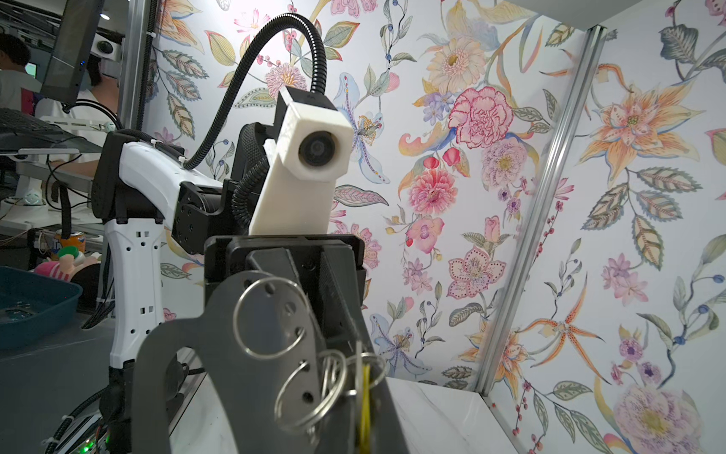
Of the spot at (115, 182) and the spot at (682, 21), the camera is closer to the spot at (115, 182).
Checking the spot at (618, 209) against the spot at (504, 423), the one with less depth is the spot at (618, 209).
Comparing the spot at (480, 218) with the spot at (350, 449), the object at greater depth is the spot at (480, 218).
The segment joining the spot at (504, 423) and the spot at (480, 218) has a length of 50.4 centimetres.
